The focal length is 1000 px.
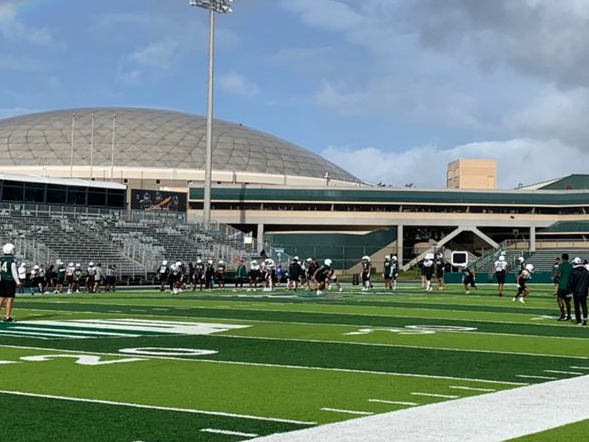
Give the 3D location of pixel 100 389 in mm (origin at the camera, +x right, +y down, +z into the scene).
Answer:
(-2036, 1787, 11039)

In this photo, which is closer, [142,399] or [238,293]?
[142,399]

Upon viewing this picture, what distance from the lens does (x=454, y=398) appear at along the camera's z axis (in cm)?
1032

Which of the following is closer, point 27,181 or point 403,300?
point 403,300

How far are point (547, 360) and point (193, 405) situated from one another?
6284mm

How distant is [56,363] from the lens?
44.6ft

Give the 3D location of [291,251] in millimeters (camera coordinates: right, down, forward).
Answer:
(-172, 2368, 78700)

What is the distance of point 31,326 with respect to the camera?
812 inches

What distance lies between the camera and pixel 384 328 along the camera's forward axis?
2068cm

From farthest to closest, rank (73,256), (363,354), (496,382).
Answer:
(73,256), (363,354), (496,382)

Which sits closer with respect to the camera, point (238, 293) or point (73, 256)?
point (238, 293)

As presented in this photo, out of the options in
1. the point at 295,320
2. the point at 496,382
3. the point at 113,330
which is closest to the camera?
the point at 496,382

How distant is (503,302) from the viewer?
3351 cm

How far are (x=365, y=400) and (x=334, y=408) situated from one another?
0.63m

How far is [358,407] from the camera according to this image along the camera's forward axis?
9.82 m

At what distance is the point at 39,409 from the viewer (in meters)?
9.66

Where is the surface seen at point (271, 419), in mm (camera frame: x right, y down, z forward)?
(-195, 1775, 9111)

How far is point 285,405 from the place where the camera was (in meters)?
9.97

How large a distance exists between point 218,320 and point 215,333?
4043 mm

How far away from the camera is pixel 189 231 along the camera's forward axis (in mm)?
66675

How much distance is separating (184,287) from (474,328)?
93.1 ft

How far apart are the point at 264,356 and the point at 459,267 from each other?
177ft

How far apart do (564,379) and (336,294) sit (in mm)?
28570
